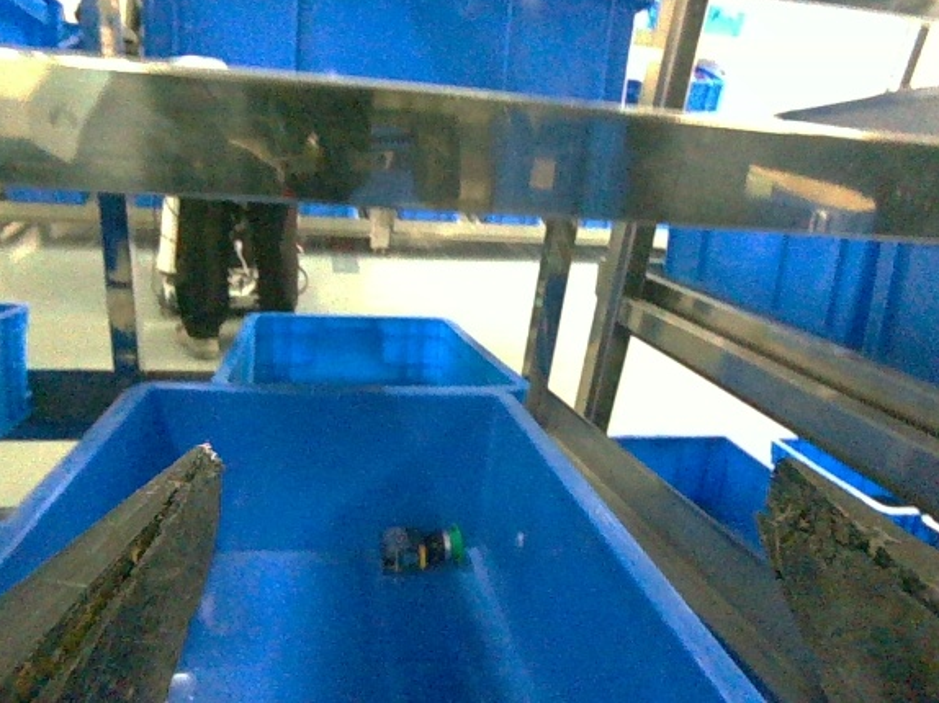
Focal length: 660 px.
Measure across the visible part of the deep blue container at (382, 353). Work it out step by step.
Real size ≈ 33.1 cm
Edge pixels: (233, 346), (497, 359)
Size in the image = sqrt((497 - 233)^2 + (359 - 346)^2) = 264 px
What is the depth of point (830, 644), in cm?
8.5
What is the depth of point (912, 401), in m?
0.592
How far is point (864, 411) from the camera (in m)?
0.609
